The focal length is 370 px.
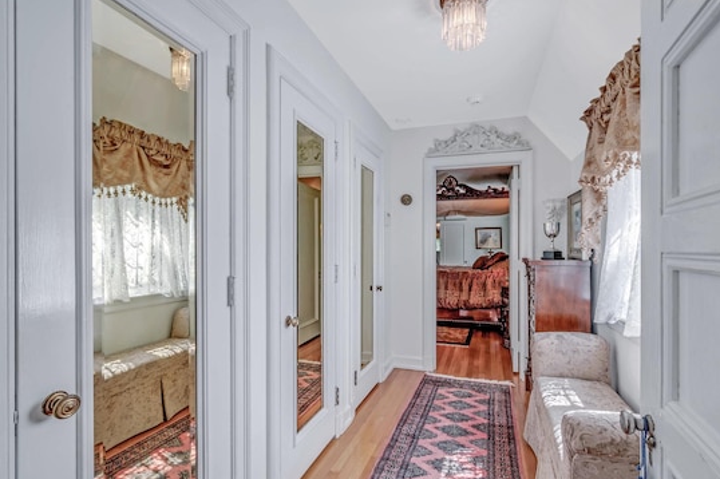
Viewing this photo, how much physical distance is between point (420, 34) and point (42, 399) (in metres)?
2.38

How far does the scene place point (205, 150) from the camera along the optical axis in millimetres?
1423

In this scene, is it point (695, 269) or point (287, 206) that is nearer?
point (695, 269)

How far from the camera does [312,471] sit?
2133mm

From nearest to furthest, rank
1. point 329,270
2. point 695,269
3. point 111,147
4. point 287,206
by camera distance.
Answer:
1. point 695,269
2. point 111,147
3. point 287,206
4. point 329,270

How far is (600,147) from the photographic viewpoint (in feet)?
6.20

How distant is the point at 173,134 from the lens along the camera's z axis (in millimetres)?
1350

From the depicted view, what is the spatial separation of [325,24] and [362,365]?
2.52 metres

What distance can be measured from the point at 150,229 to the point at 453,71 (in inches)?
92.1

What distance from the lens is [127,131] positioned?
3.92 feet

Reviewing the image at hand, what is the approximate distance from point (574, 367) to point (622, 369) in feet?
0.88

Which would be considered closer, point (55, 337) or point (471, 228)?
point (55, 337)

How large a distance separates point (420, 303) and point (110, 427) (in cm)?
310

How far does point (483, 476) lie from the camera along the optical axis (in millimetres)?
1995

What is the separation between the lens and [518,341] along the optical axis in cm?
366

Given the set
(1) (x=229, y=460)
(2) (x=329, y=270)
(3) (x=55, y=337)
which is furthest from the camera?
(2) (x=329, y=270)

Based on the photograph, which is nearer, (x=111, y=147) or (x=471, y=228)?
(x=111, y=147)

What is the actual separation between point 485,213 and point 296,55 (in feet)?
22.8

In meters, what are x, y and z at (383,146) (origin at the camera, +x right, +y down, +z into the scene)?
(0.24, -0.93, 3.71)

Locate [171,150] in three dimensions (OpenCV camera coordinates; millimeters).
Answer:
(-653, -309, 1345)

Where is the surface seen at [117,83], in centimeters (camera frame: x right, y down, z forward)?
(-71, -46, 114)

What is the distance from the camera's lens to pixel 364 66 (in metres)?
2.66

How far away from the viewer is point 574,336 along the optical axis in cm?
236
